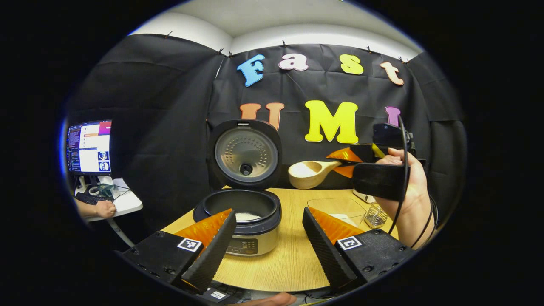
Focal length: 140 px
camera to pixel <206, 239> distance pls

Depth: 0.074 m.

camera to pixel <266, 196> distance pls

Depth: 0.357 m.

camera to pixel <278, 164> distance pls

Depth: 0.378 m.

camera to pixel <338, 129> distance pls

Depth: 0.717 m.

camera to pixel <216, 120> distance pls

Depth: 0.869 m.

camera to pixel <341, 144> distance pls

Depth: 0.721 m.

